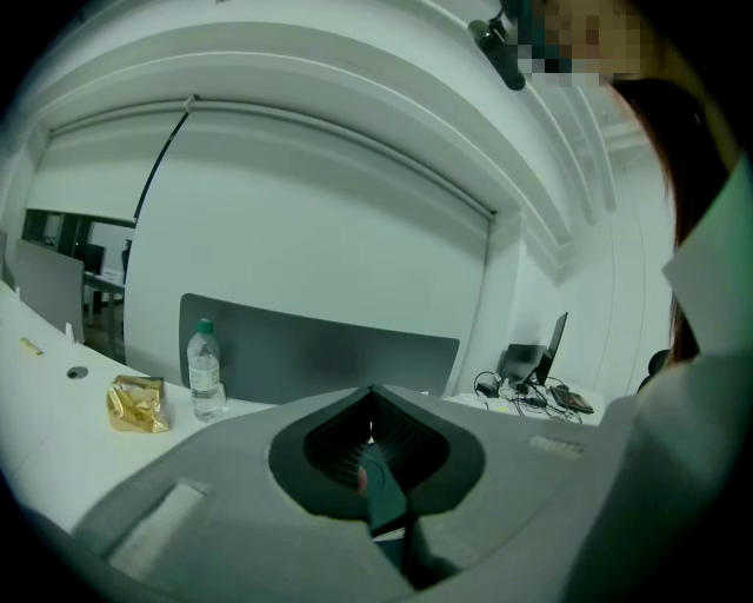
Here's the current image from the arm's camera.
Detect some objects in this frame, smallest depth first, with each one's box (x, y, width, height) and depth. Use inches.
- grey desk divider: [179, 293, 280, 111]; 14.6 in
- black monitor: [498, 344, 48, 42]; 33.7 in

